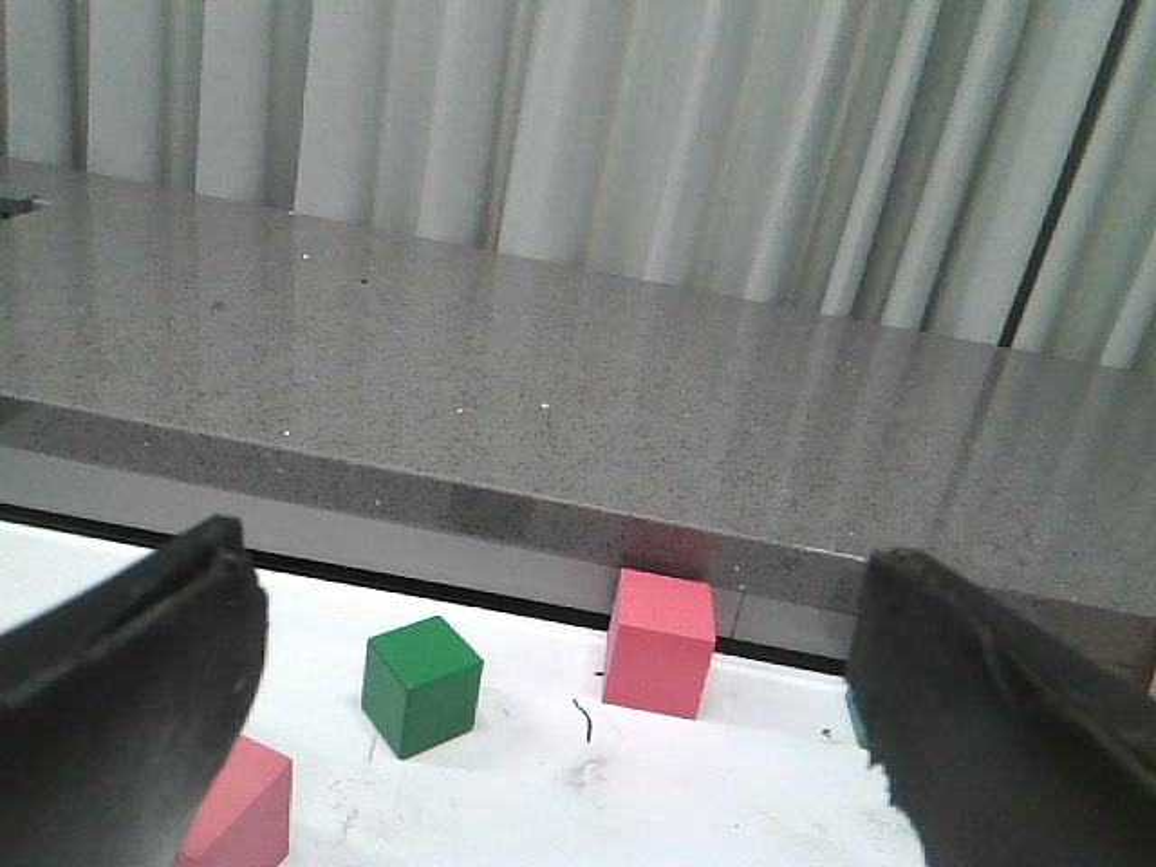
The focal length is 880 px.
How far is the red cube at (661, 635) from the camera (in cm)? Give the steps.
True size ≈ 8.0 cm
Opposite edges: (649, 708), (672, 579)
Size in pixels = √((672 − 649)² + (708 − 579)²) = 131 px
Distance = focal length × true size ÷ size in pixels = 880 × 8.0 ÷ 131 = 53.7 cm
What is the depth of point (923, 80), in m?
1.092
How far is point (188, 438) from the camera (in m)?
0.591
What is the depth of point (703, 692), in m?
0.575
